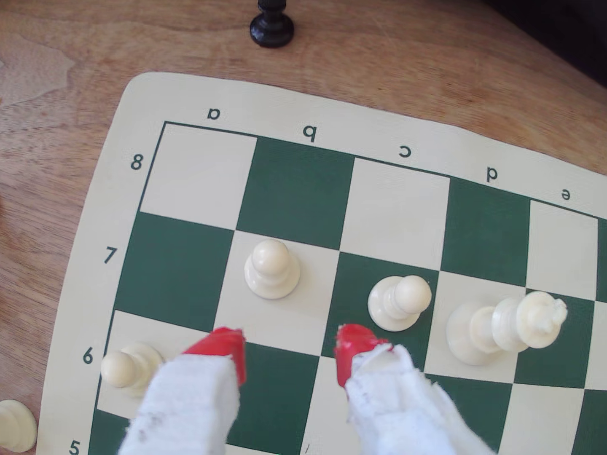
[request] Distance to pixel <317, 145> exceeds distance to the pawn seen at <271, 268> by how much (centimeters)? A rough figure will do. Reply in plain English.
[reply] 3 centimeters.
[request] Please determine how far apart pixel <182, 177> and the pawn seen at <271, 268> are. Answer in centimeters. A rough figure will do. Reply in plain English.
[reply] Around 5 centimeters.
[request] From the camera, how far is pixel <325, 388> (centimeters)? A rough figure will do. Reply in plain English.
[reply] Roughly 17 centimeters.
